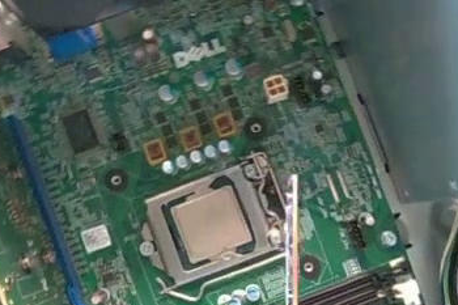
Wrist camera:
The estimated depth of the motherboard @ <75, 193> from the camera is 10.2 inches.
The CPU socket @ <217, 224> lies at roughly 10.1 inches from the camera.
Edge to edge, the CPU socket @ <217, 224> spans 1.9 inches.
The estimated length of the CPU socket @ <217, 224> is 2.7 inches.
